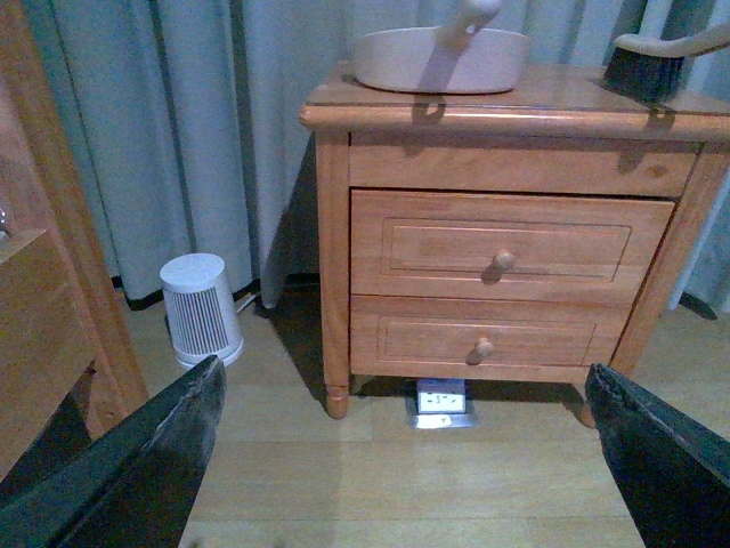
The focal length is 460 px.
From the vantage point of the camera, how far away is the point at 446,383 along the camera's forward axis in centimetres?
76.1

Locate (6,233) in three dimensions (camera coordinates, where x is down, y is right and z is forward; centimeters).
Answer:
(-4.4, -33.3, 41.9)

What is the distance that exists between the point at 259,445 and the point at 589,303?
0.521m

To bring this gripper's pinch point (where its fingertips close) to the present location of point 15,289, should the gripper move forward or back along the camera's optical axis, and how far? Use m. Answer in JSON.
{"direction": "forward", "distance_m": 0.281}

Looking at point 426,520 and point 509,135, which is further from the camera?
point 426,520

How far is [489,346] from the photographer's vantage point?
2.076ft

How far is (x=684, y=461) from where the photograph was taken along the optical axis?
7.2cm

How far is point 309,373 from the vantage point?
0.829 metres

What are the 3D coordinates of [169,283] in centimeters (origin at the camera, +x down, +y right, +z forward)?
(0.5, -33.2, 77.1)

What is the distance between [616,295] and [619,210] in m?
0.120

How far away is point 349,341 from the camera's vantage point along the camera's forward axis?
65.1 cm

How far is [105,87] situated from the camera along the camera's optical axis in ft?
2.372

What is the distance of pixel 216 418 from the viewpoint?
0.092 metres

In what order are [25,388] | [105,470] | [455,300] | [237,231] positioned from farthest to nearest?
[237,231] → [455,300] → [25,388] → [105,470]

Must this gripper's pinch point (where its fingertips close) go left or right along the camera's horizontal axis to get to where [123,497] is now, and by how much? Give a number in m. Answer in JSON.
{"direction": "left", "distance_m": 0.043}

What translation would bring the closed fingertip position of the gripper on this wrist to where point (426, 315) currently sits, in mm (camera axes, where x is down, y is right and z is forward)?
(26, 74, 515)

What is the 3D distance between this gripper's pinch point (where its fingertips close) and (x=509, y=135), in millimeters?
442

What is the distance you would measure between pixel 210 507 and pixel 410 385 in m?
0.365

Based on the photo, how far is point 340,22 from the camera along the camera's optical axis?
73.7 cm

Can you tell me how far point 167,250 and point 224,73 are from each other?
14.04 inches

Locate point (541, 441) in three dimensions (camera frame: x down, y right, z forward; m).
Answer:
(0.249, 0.273, 0.701)

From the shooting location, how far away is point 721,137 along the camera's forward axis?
46.5 cm

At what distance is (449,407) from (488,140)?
1.391ft

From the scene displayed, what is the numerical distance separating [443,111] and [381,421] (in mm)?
486

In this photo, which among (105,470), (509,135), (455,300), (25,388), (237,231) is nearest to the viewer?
(105,470)

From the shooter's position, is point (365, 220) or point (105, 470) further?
point (365, 220)
